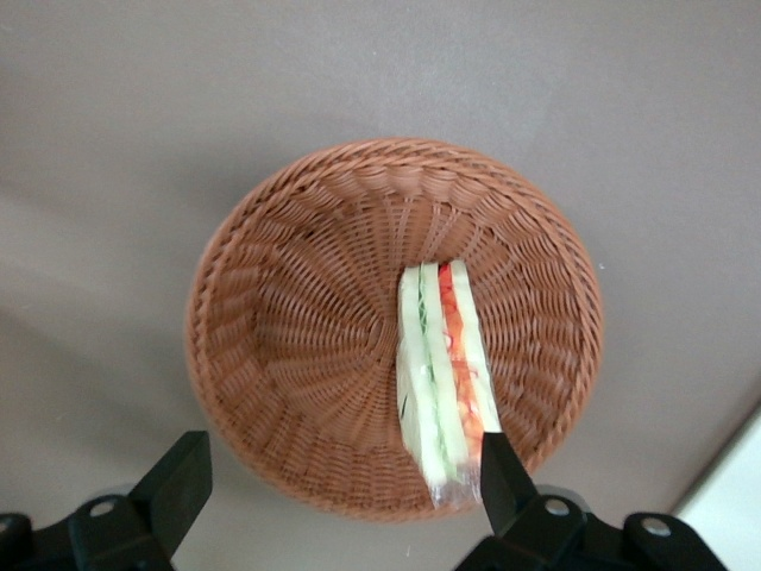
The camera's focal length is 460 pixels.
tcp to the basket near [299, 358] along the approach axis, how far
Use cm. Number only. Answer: 20.5
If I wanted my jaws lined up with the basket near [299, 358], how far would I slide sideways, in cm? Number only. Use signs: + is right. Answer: -5.5
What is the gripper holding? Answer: The gripper isn't holding anything; its jaws are open.
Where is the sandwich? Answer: The sandwich is in the round brown wicker basket.
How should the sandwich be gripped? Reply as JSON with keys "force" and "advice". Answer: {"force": "gentle", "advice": "Grip it lightly across its sides so the soft bread and filling aren't crushed."}
